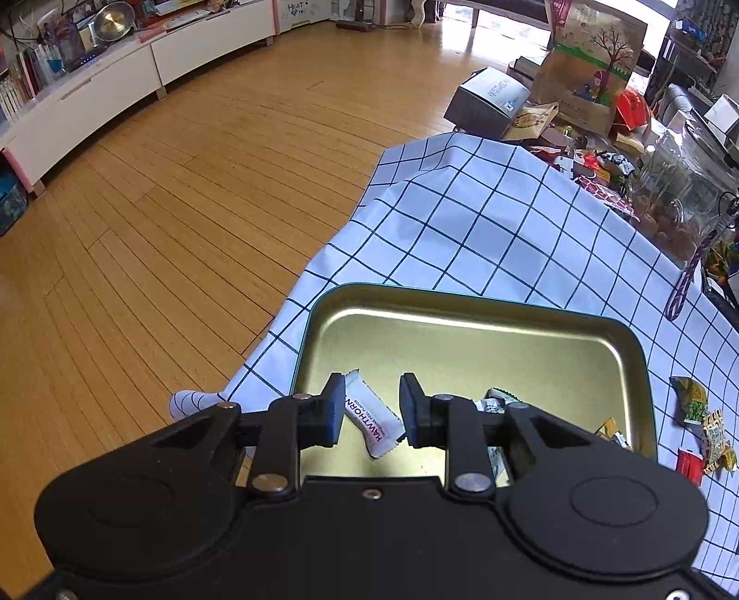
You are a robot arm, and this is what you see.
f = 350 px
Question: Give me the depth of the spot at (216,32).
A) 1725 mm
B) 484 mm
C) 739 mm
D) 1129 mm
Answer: D

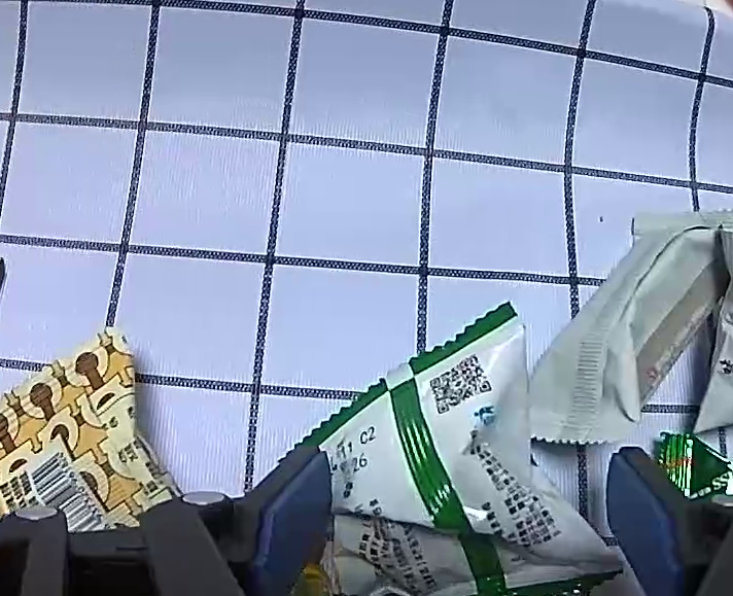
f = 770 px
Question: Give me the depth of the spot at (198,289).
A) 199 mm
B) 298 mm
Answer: A

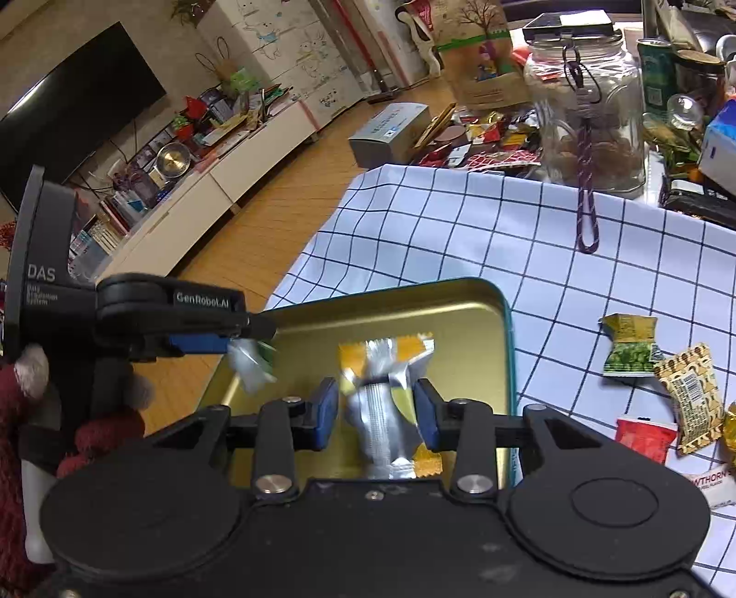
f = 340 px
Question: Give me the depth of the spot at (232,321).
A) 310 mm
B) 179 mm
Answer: B

